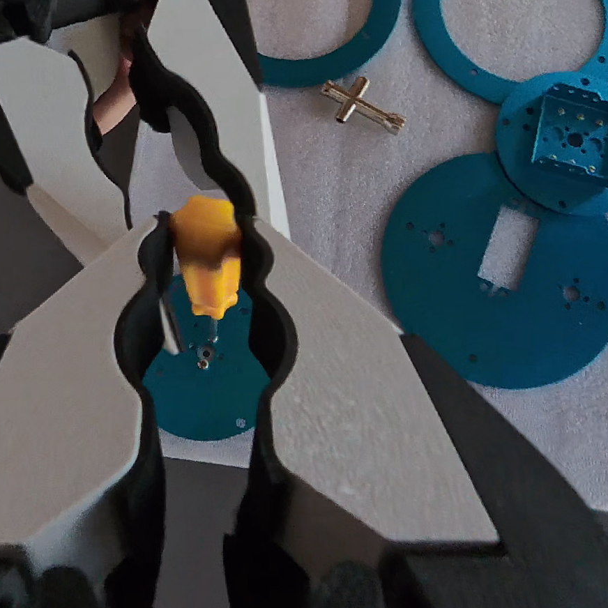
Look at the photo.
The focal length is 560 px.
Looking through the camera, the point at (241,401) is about 262 millimeters away.
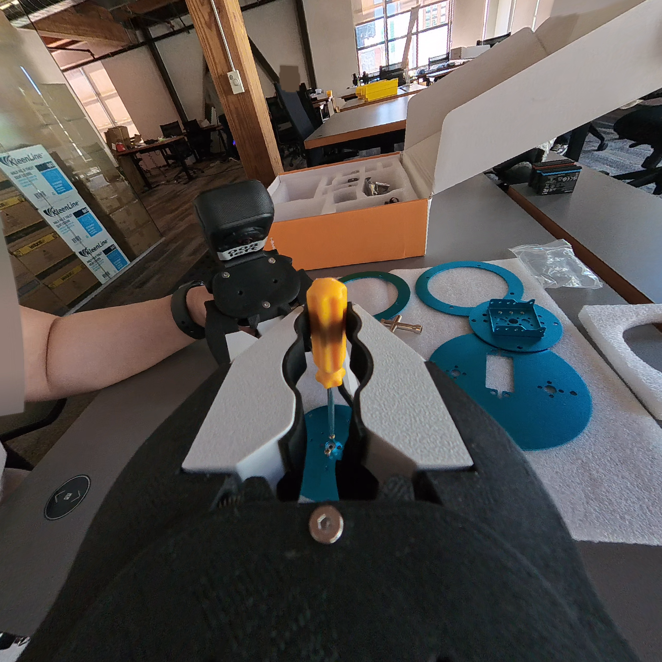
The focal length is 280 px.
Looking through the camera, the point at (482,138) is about 326 millimeters away.
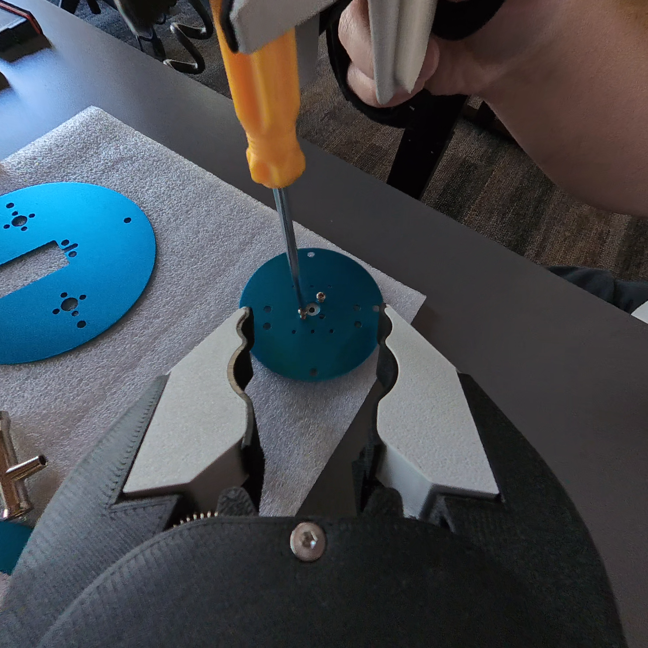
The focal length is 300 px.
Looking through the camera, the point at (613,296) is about 364 millimeters away.
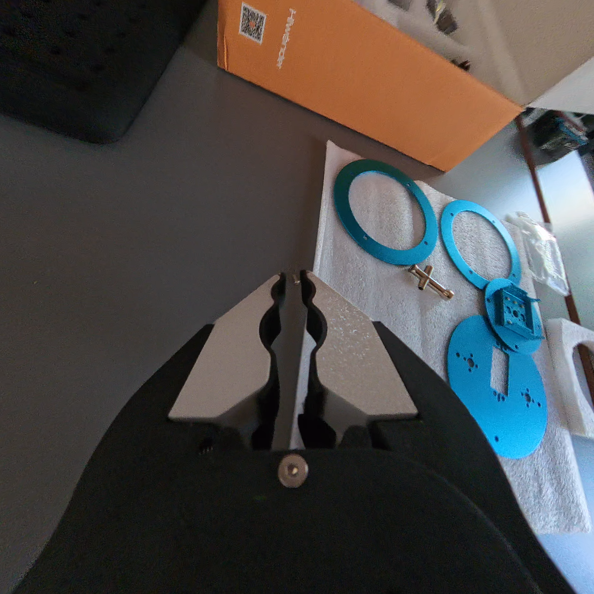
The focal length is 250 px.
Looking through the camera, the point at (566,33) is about 240 millimeters away.
